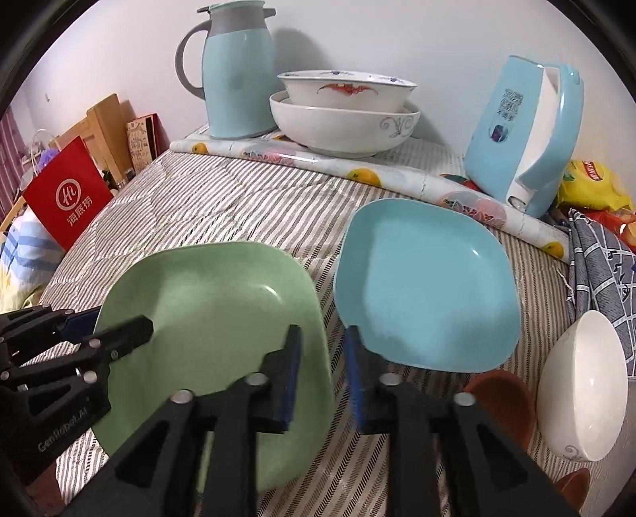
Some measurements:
- I want the depth gap: how far behind the blue square plate at <425, 282> is the point at <127, 187>?
- 98 mm
- Which has the lower depth value, the brown bowl at <501, 398> or the fruit-print mat at <358, 171>?
- the brown bowl
- Judging from the image, how far is the blue square plate at <425, 282> from the striped cloth at <223, 207>?
- 212 mm
- Give me the range from the camera to the striped cloth at <223, 207>.
- 240 mm
- If you measured straight from the fruit-print mat at <358, 171> to the blue thermos jug at <235, 76> with a ruler, what would you get?
- 237 mm
